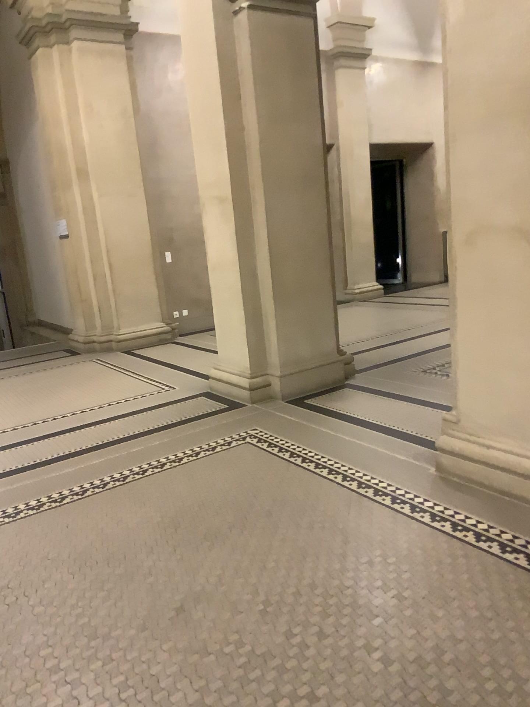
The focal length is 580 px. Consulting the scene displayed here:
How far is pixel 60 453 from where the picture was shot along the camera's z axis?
4086mm

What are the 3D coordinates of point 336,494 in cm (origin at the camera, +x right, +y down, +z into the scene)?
(39, 78, 309)

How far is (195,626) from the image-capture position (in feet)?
7.02

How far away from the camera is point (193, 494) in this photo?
324cm

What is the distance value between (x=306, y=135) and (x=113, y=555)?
356cm

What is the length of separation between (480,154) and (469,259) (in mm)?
494

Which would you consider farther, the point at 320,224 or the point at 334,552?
the point at 320,224

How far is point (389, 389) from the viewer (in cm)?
481

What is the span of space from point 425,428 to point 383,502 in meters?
1.09

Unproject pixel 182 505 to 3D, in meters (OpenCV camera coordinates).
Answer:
(-0.44, 0.85, 3.12)

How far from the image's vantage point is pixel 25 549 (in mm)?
2836

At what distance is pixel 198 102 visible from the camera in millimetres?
4848

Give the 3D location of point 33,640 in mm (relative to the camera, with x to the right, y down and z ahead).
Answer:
(-850, 1086, 2152)

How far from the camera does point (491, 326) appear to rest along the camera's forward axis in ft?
9.47

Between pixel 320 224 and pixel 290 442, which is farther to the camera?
pixel 320 224

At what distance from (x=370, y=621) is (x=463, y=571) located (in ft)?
1.59

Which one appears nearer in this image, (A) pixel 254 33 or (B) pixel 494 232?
(B) pixel 494 232

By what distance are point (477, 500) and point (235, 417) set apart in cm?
210

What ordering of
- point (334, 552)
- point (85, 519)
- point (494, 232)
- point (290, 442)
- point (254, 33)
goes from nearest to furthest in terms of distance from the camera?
point (334, 552) < point (494, 232) < point (85, 519) < point (290, 442) < point (254, 33)

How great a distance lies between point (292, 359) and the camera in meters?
4.97

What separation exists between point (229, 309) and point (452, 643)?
11.3ft

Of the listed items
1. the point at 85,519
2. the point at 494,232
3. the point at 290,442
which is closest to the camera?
the point at 494,232

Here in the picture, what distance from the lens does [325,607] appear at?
7.15 ft
